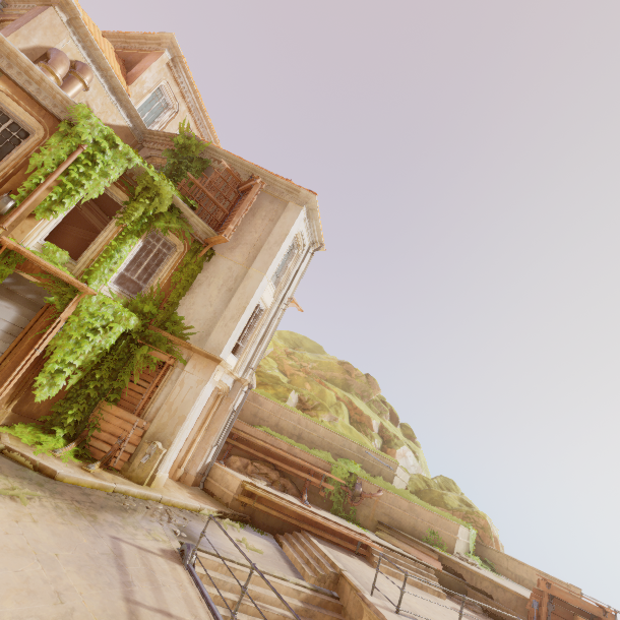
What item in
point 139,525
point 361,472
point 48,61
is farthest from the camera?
point 361,472

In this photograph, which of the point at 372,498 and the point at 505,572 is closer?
the point at 372,498

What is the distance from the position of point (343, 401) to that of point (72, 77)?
2469cm

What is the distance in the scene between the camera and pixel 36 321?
32.6 ft

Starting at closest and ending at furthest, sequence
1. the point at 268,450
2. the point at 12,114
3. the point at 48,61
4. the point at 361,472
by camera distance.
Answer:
the point at 12,114
the point at 48,61
the point at 268,450
the point at 361,472

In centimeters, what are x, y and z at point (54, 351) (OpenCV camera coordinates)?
(-778, 125, 982)

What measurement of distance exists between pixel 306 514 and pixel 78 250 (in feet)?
56.0

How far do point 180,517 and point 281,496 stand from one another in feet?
14.4

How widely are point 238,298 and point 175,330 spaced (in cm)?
264

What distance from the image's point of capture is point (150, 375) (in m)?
11.7

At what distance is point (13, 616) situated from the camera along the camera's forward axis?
3.74m

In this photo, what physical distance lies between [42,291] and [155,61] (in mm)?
12201

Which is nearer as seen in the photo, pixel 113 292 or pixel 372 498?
pixel 113 292

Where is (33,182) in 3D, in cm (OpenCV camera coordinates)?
(-786, -361, 922)

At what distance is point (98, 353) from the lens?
10.7 meters

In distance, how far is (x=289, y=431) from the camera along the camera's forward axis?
17.0 m

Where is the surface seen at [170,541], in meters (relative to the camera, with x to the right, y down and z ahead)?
(-3.29, 5.41, 7.53)

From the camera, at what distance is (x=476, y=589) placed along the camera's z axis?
43.1 ft

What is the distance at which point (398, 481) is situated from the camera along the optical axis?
63.6ft

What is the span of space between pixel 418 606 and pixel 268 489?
631cm

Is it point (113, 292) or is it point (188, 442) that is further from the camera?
point (188, 442)

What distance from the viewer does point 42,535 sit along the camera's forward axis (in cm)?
551

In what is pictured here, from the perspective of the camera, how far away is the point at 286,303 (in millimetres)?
16452
